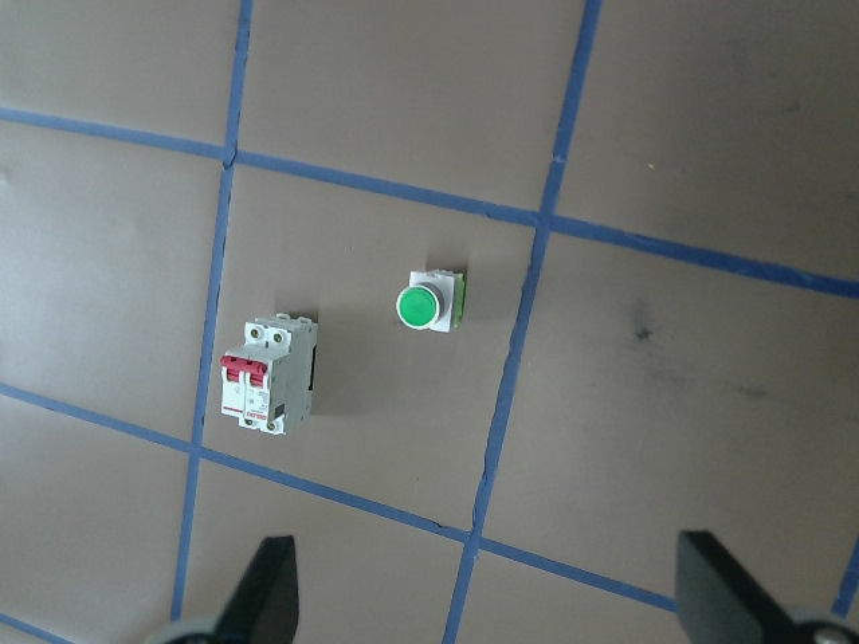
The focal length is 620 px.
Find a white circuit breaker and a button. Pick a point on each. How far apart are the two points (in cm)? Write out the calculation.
White circuit breaker: at (273, 373), depth ~ 41.1 cm
Button: at (426, 302), depth ~ 37.7 cm
Offset across the image ~ 11.2 cm
Depth offset = 41.1 - 37.7 = 3.4 cm
Distance = sqrt(offset across the image**2 + depth offset**2) = sqrt(11.2**2 + 3.4**2) = 11.7 cm
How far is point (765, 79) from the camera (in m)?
0.365
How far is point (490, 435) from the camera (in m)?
0.443
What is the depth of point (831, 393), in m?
0.383
